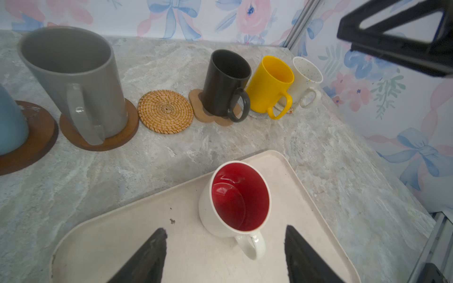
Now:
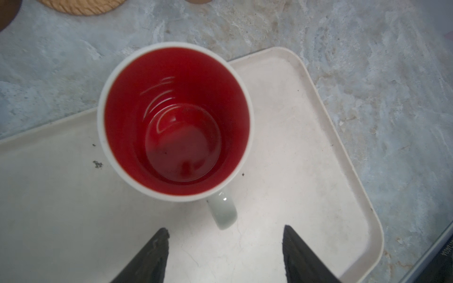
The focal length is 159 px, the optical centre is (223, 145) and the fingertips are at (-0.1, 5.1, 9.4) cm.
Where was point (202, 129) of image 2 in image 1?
[235, 200]
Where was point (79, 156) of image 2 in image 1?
[162, 215]
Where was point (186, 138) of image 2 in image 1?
[224, 205]
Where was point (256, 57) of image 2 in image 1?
[259, 155]
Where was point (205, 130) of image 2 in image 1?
[236, 201]
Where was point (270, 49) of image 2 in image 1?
[267, 151]
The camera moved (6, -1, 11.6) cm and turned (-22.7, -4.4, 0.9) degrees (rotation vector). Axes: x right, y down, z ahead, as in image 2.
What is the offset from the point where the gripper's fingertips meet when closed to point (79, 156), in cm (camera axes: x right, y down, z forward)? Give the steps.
In image 1: (162, 215)
Lens distortion: small
Without the rotation = (162, 215) rotated by (22.7, 4.4, -0.9) degrees = (181, 148)
Parallax in x = 181 − 79 = 102 px
Pixels from centre = 181 − 223 = -42 px
Depth = (focal length × move right − pixels from centre × move ahead) / parallax = (159 × 6 − (-42) × 11.6) / 102 = (954 − (-487.2)) / 102 = 1441.2 / 102 = 14.1 cm
Right of the camera = (x − centre x) × depth / focal length = (79 − 223) × 14.1 / 159 = -12.8 cm
Down from the camera = (y − centre y) × depth / focal length = (156 − 145) × 14.1 / 159 = 1.0 cm
From the fingertips = (right, down, depth) − fingertips = (-12.8, 1.0, 14.1) − (-0.1, 5.1, 9.4) = (-12.7, -4.1, 4.7) cm
If I closed now, would that point be between the fingertips? no
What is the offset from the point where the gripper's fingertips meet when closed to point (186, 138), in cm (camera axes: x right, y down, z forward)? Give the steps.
In image 1: (224, 205)
Lens distortion: small
Without the rotation = (224, 205) rotated by (22.7, 4.4, -0.9) degrees = (236, 139)
Parallax in x = 236 − 186 = 50 px
Pixels from centre = 236 − 223 = 13 px
Depth = (focal length × move right − pixels from centre × move ahead) / parallax = (159 × 6 − 13 × 11.6) / 50 = (954 − 150.8) / 50 = 803.2 / 50 = 16.1 cm
Right of the camera = (x − centre x) × depth / focal length = (186 − 223) × 16.1 / 159 = -3.7 cm
Down from the camera = (y − centre y) × depth / focal length = (138 − 145) × 16.1 / 159 = -0.7 cm
From the fingertips = (right, down, depth) − fingertips = (-3.7, -0.7, 16.1) − (-0.1, 5.1, 9.4) = (-3.6, -5.8, 6.7) cm
If I closed now, would that point be between the fingertips? no
